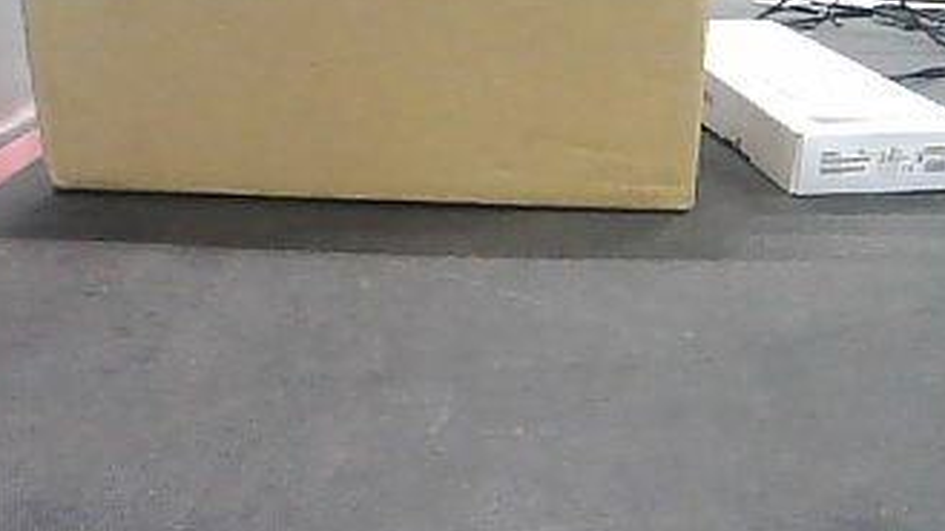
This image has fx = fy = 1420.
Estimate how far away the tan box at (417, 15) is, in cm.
93.6
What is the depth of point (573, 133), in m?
0.96
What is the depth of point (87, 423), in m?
0.63
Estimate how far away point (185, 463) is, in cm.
59.1
